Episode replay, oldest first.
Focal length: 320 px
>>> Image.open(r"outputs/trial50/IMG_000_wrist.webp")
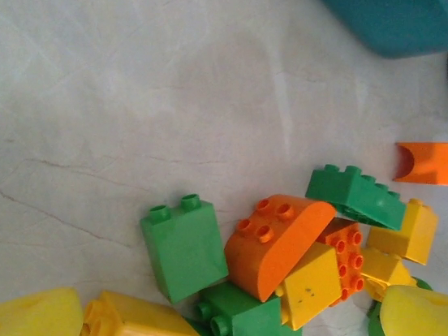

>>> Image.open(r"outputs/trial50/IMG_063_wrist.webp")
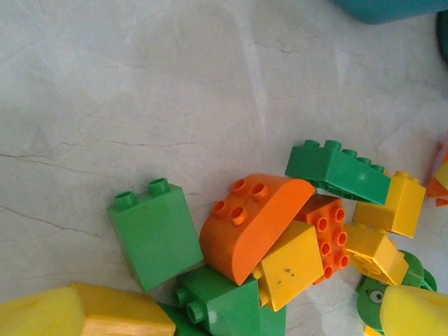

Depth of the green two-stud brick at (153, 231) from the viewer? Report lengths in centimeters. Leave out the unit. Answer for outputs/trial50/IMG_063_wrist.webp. 13.7
